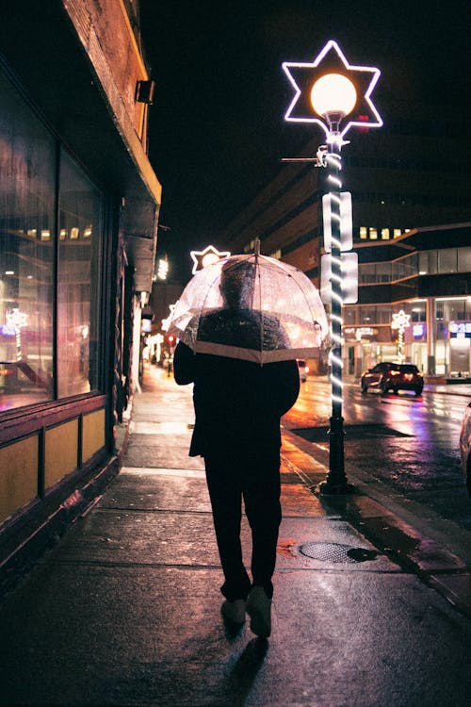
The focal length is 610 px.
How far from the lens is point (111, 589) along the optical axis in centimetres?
416

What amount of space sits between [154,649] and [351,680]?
41.7 inches

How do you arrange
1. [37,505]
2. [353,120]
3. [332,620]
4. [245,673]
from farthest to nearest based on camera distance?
1. [353,120]
2. [37,505]
3. [332,620]
4. [245,673]

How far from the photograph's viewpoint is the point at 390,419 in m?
17.0

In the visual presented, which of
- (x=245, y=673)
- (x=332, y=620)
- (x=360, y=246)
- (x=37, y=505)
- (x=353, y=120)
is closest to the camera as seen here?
(x=245, y=673)

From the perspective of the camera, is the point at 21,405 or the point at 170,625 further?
the point at 21,405

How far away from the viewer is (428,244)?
4850 cm

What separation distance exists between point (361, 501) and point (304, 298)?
365 cm

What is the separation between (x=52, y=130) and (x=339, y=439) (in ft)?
15.7

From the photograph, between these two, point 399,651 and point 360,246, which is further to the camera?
point 360,246

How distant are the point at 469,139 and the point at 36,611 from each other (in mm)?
76446

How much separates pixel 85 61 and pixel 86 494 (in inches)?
162

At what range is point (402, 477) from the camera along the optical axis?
8.97m

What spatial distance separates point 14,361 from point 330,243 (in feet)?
14.1

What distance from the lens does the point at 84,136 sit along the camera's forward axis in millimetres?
6215

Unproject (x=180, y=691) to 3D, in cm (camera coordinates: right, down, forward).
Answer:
(-26, 162, 291)

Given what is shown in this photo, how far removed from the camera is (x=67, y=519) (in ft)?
18.2

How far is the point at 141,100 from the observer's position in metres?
9.64

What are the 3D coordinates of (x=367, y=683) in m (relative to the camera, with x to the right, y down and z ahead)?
(0.66, 1.65, 3.03)

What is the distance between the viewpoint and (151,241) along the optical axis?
41.6ft

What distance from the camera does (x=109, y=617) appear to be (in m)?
3.71

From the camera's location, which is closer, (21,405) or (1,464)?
(1,464)

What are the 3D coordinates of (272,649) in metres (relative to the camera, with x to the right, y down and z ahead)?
(0.21, 1.65, 3.39)
